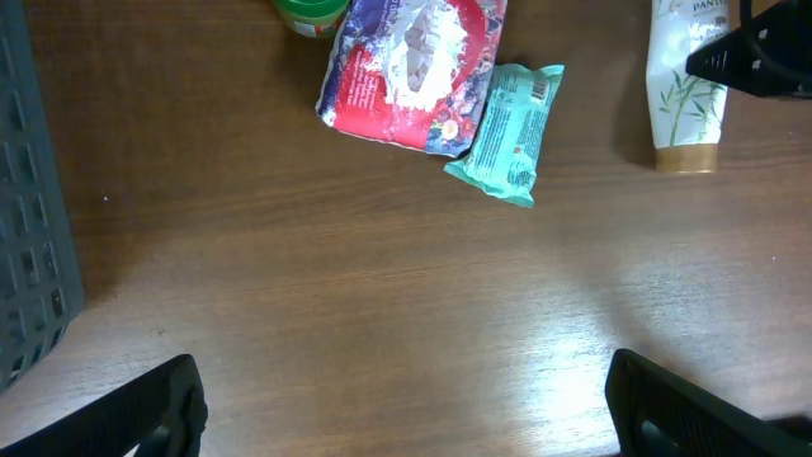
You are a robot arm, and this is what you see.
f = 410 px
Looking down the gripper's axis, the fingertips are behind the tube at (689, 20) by 329 millimeters.
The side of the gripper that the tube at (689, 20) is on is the right.
